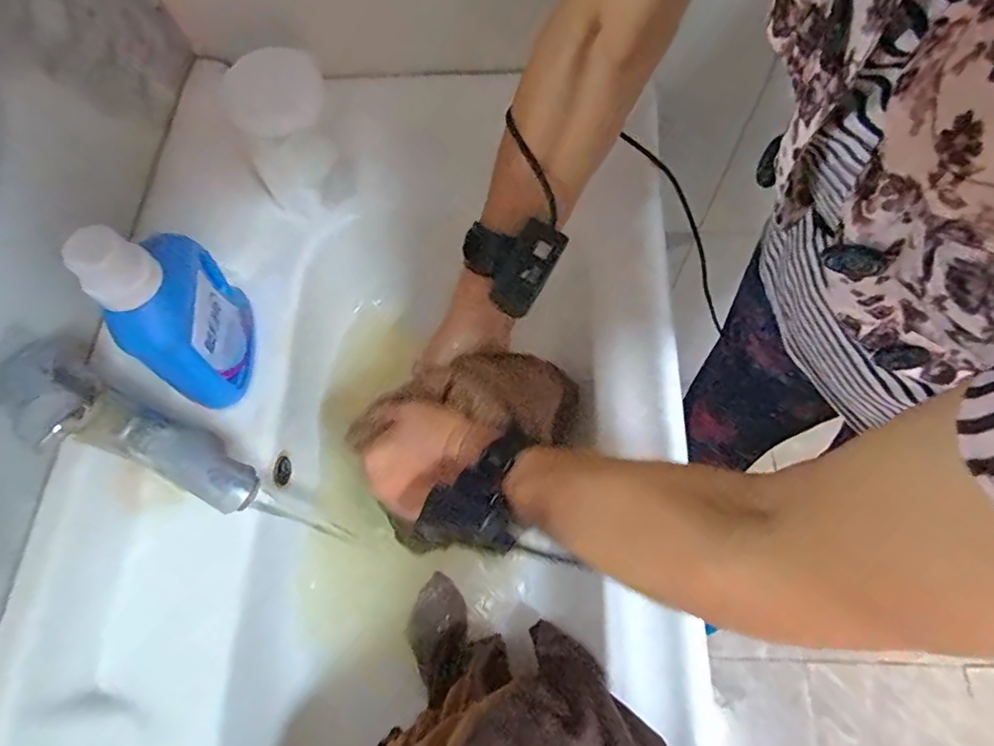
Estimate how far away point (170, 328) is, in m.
0.399
